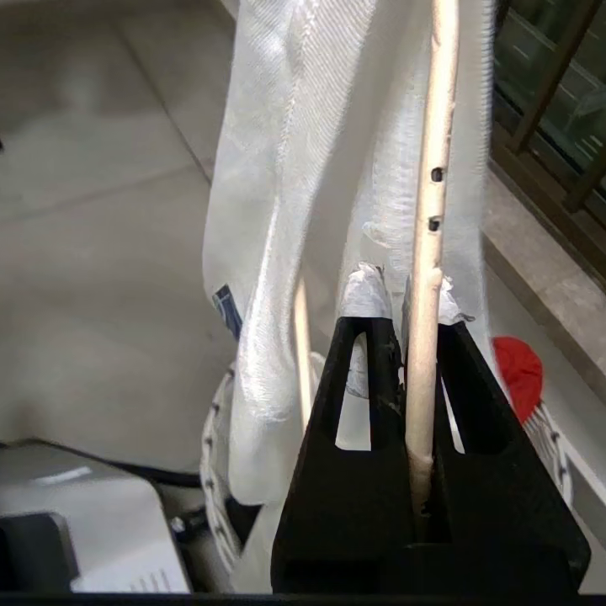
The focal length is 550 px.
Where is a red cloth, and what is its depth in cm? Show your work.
Pixel: (517, 358)
Edge pixels: (510, 337), (535, 408)
Span in pixels = sqrt((535 - 510)^2 + (408 - 337)^2) = 75 px
Actual span: about 7.9 cm
Depth = focal length * actual span / span in pixels = 550 * 7.9 / 75 = 57.9 cm
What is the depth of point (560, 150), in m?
0.78
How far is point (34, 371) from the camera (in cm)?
87.9
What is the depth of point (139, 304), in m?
0.97
